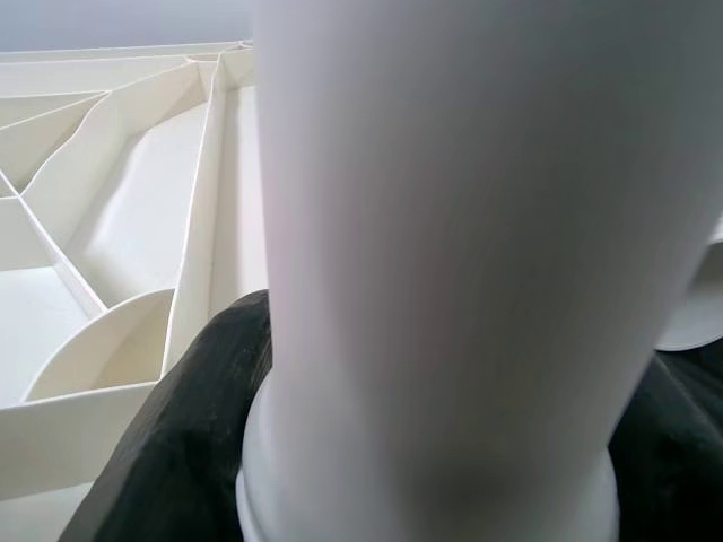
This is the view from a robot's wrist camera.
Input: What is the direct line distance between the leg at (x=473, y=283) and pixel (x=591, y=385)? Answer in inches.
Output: 0.9 inches.
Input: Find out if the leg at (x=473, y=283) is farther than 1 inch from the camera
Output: Yes.
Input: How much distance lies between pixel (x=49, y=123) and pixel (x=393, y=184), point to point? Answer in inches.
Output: 13.2 inches.
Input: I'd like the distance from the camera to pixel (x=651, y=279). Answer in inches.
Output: 2.2 inches.
